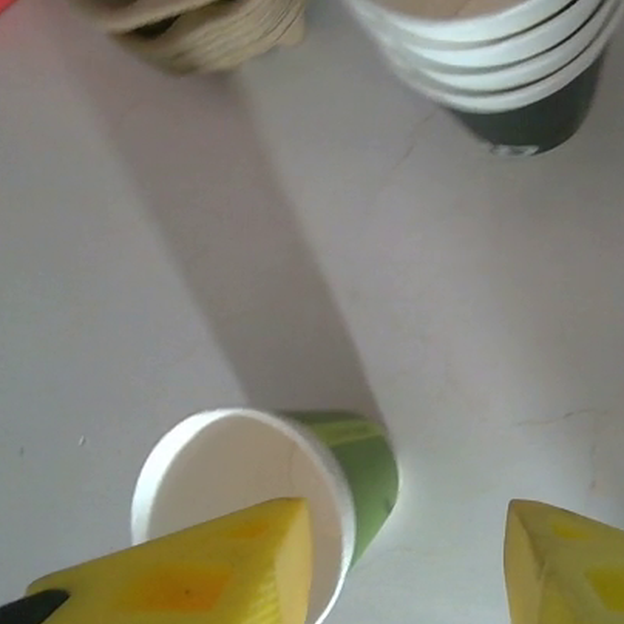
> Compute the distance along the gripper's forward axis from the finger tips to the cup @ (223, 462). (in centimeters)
About 11.3cm
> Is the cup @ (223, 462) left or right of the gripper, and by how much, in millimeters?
71mm to the left
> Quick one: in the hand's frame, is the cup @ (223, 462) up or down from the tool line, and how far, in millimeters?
84mm down
